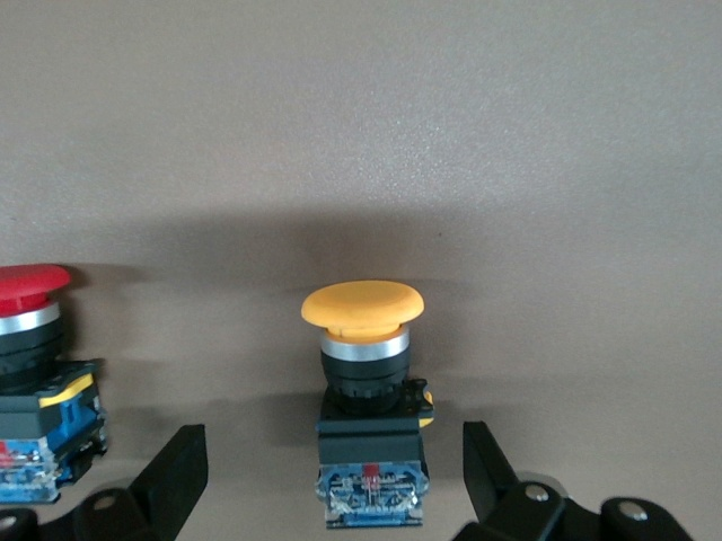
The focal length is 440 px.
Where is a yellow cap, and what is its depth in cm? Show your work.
Position in the image: (364, 309)
Edges: (301, 311), (422, 311)
Size in pixels = 422 - 301 = 121 px
Real size ≈ 3.8 cm
Depth = focal length * real size / size in pixels = 440 * 3.8 / 121 = 13.8 cm
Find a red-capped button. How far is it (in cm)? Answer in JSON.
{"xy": [26, 284], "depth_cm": 14.2}
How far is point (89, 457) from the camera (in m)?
0.16
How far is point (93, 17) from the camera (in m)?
0.15
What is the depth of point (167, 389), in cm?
16.8
